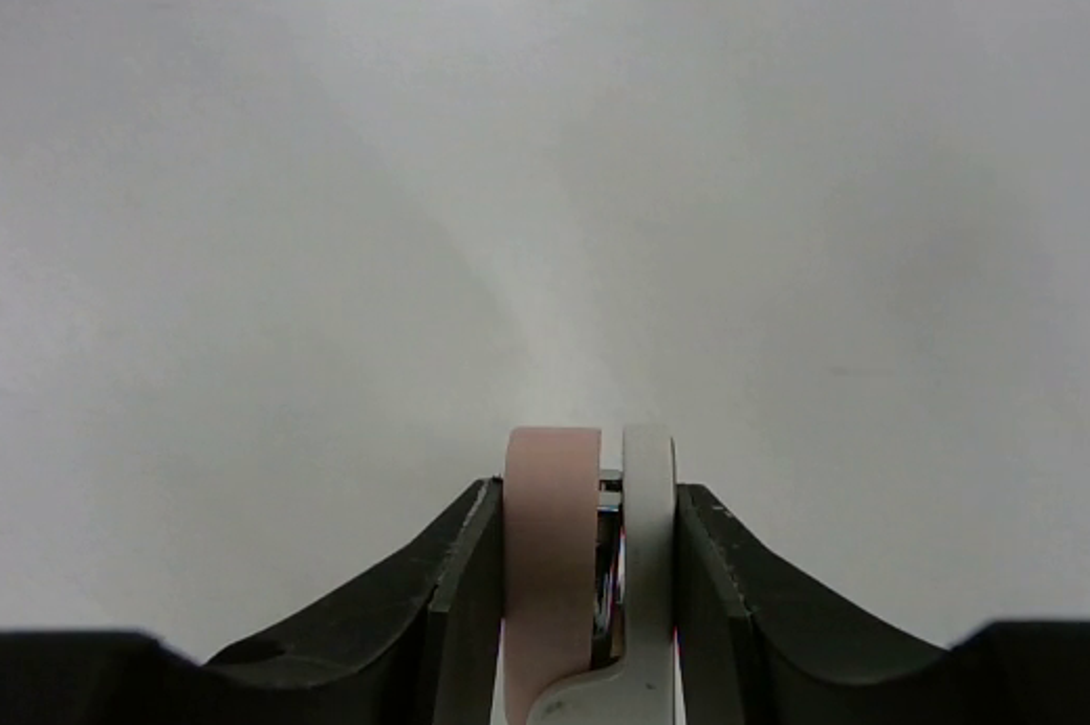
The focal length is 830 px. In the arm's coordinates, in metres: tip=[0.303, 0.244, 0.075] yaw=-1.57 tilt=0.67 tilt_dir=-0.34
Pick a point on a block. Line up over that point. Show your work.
Block: pixel (581, 608)
Spot straight below the gripper: (586, 499)
Offset right in the picture ≈ -0.007 m
Offset up in the picture ≈ -0.010 m
Picture right, in the arm's axes = (cos(yaw), sin(yaw)) = (cos(-1.57), sin(-1.57)) = (0.001, -1.000)
Picture up, in the arm's axes = (-sin(yaw), cos(yaw)) = (1.000, 0.001)
Move = offset right × picture right + offset up × picture up = -0.007 × (0.001, -1.000) + (-0.010) × (1.000, 0.001) = (-0.010, 0.007) m
New position = tip + move = (0.303, 0.244) + (-0.010, 0.007) = (0.293, 0.251) m
Length of the move = √((-0.010)² + 0.007²) = 0.012 m
Already lined up (within 0.02 m)? 0.012 < 0.02, so yes
